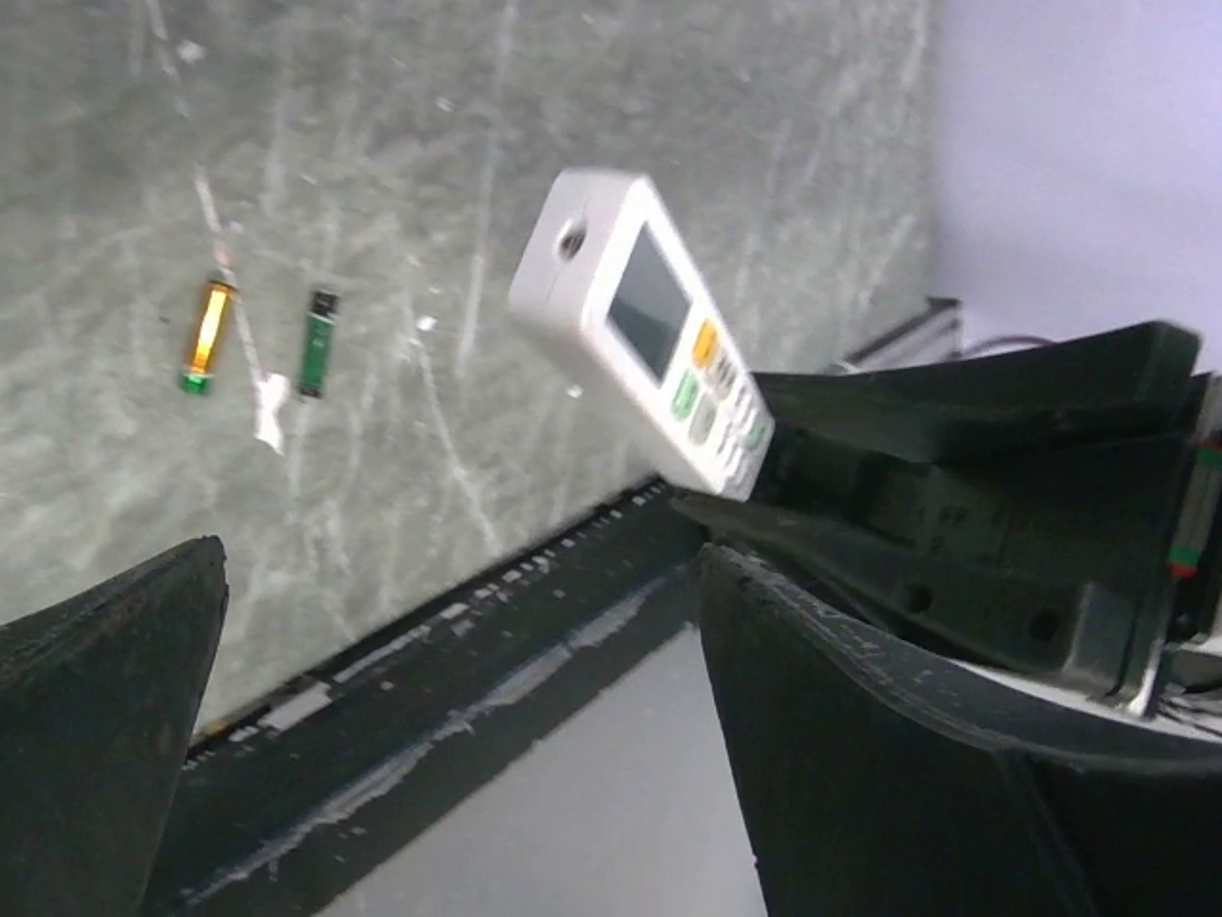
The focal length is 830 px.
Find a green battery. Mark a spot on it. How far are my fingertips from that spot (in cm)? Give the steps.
Where the fingertips would meet: pixel (456, 560), depth ≈ 14.9 cm
Green battery: pixel (321, 310), depth ≈ 33.5 cm
Ahead = object depth - fingertip depth = 33.5 - 14.9 = 18.6 cm
Right of the fingertips ≈ -6.3 cm
Down from the fingertips ≈ -8.0 cm
Distance = √(ahead² + right² + down²) = √(18.6² + (-6.3)² + (-8.0)²) = 21.2 cm
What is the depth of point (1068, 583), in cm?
17.8
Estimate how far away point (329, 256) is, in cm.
33.7
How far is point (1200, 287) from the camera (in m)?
0.608
